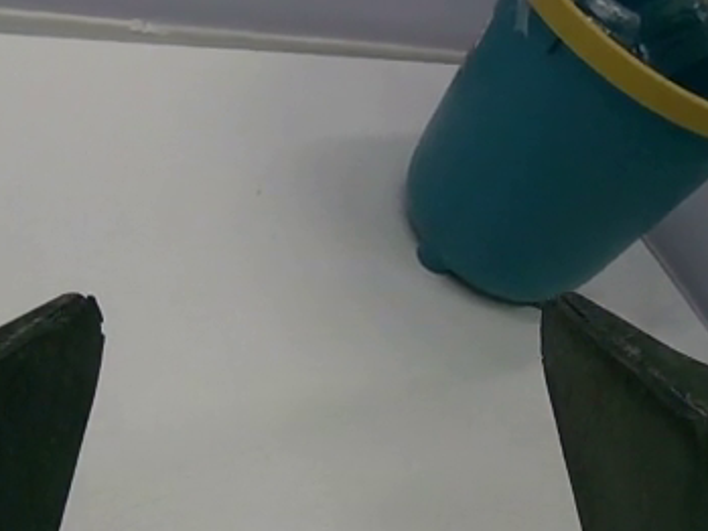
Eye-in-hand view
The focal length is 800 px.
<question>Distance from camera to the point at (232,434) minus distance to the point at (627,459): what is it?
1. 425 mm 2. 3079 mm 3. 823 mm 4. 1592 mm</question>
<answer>1</answer>
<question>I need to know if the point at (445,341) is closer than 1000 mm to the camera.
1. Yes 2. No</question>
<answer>1</answer>
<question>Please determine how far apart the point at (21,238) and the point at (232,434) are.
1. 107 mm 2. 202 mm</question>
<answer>2</answer>
